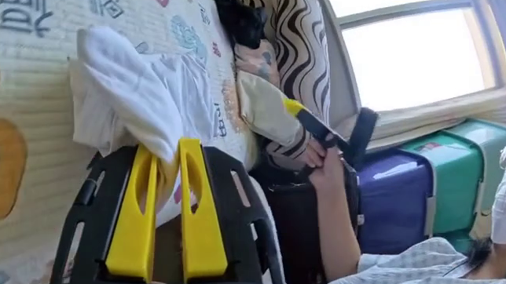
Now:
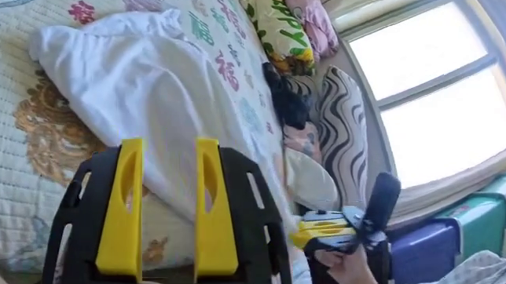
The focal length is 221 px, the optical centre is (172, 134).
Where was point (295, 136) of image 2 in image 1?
[248, 56]
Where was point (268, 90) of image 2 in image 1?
[212, 3]
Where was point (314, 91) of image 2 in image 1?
[268, 4]
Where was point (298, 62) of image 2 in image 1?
out of view
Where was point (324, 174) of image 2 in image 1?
[284, 99]
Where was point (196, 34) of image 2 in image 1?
out of view
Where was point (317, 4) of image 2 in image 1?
out of view
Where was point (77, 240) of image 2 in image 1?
on the gripper
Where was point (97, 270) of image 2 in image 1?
on the gripper
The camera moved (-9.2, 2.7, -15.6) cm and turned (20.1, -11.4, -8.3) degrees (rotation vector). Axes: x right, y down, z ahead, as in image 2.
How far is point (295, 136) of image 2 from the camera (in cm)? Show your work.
Same point in image 1: (248, 56)
Lens distortion: too large to triangulate
Estimated depth ≈ 96.2 cm
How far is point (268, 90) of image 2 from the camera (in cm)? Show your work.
Same point in image 1: (212, 3)
Lens distortion: too large to triangulate
Estimated depth ≈ 100.3 cm
